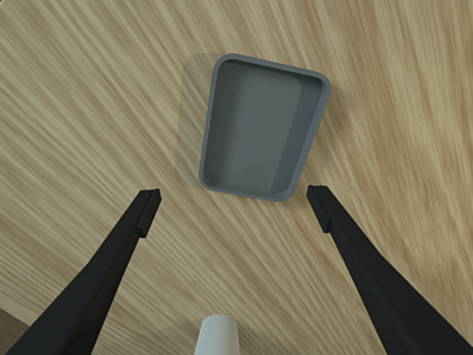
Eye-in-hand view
Measured from the camera, the tray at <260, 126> is 214 millimetres away.
The fingertips lie closer to one of the surface at <398, 210> and the surface at <218, 105>: the surface at <218, 105>.
For alignment with the tray, the direction of travel is right.
Projected onto the approach axis, the distance from the fingertips to the surface at <412, 123> comes to 108 millimetres.
Aligning the TCP with the surface at <412, 123> requires a shift to the right.
